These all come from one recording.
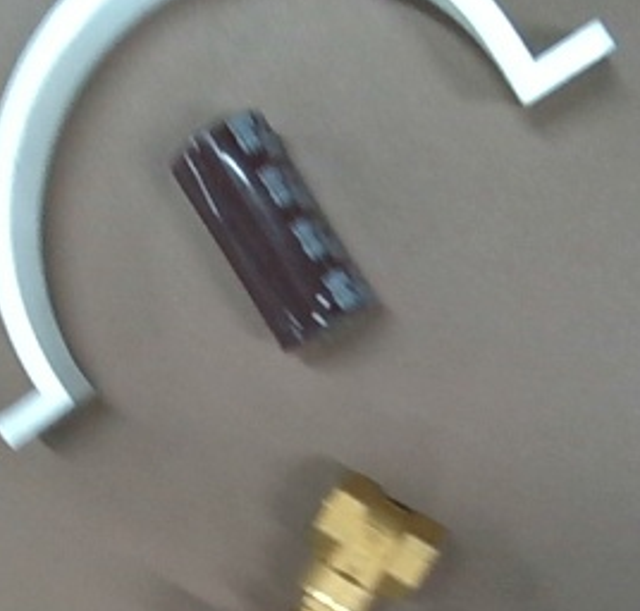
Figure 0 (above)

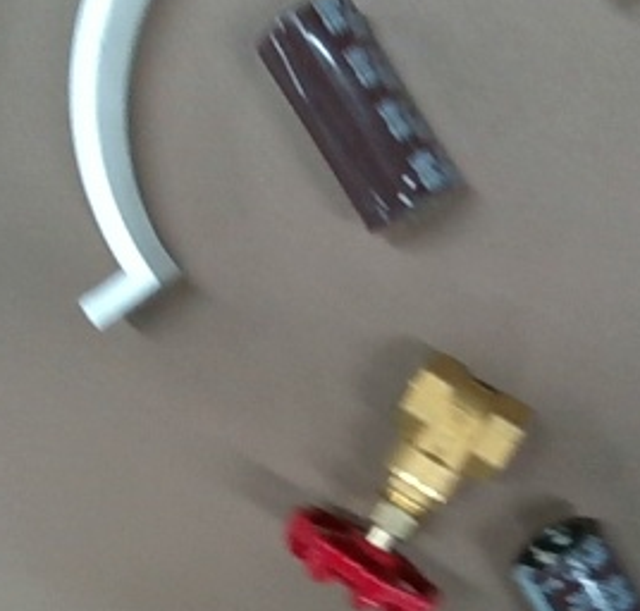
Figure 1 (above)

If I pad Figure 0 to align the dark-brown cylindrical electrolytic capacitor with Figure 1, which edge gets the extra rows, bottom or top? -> bottom
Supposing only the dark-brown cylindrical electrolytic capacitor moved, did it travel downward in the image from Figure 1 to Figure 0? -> yes
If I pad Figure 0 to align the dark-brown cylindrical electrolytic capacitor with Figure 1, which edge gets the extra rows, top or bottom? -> bottom
